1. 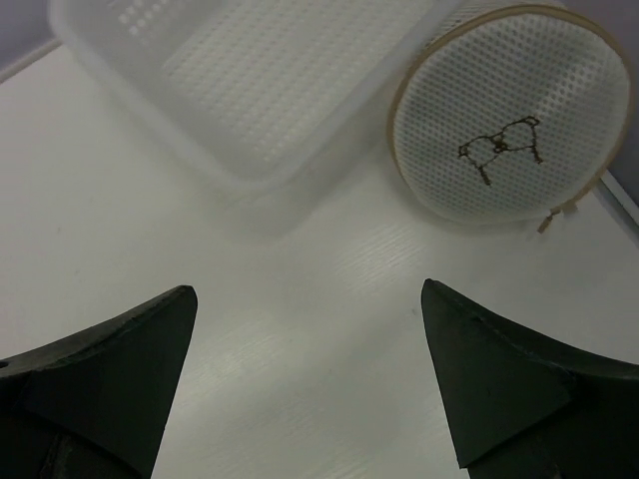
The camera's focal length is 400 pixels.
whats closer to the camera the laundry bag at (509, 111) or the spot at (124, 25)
laundry bag at (509, 111)
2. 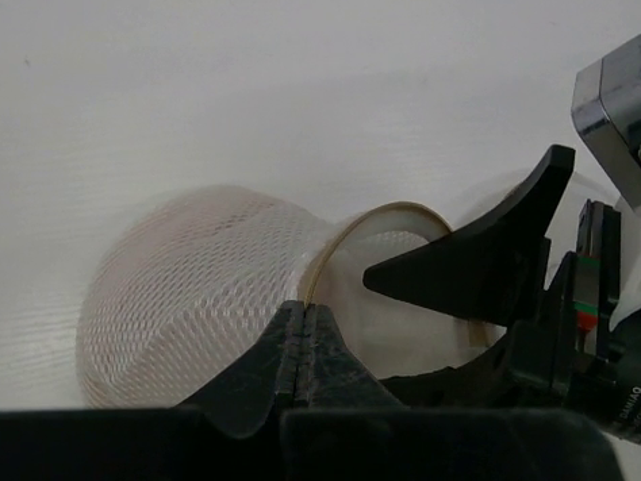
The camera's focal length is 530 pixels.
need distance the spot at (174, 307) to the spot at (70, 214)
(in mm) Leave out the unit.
84
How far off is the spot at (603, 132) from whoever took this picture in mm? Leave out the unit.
144
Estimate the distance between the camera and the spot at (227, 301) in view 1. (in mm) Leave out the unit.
371
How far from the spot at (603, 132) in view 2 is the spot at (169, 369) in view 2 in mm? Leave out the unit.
234
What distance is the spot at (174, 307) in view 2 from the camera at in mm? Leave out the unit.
289
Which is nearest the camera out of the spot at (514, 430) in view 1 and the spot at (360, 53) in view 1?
spot at (514, 430) in view 1
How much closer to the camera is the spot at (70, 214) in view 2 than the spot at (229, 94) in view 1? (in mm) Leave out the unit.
99
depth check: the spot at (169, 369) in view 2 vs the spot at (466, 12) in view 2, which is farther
spot at (466, 12) in view 2
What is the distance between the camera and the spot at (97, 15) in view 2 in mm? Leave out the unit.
335
